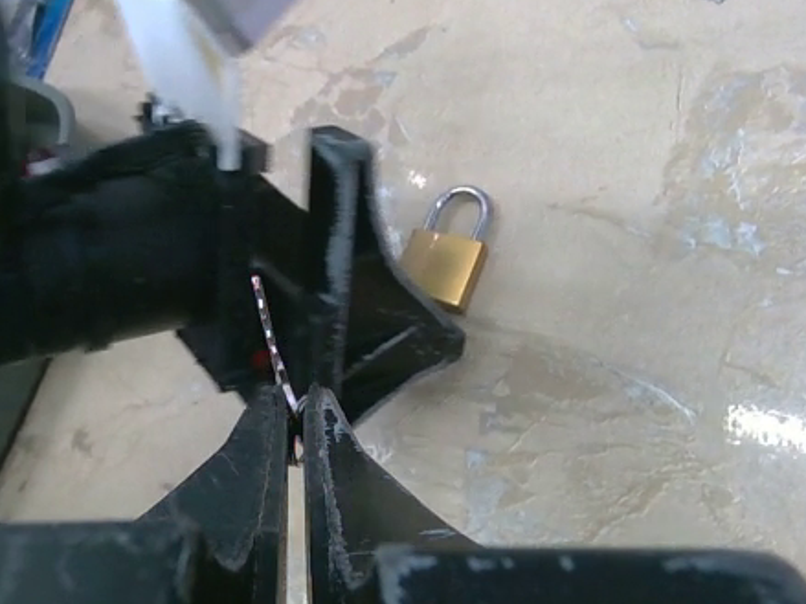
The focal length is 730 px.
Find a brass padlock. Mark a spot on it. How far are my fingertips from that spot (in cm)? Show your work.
Where the fingertips would meet: pixel (297, 404), depth ≈ 14.9 cm
Brass padlock: pixel (443, 261), depth ≈ 32.3 cm
Forward = object depth - fingertip depth = 32.3 - 14.9 = 17.4 cm
Right of the fingertips ≈ 6.3 cm
Down from the fingertips ≈ -4.3 cm
Total distance = √(forward² + right² + down²) = √(17.4² + 6.3² + (-4.3)²) = 19.0 cm
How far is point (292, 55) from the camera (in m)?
0.444
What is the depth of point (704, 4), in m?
0.299
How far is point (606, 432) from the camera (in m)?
0.272
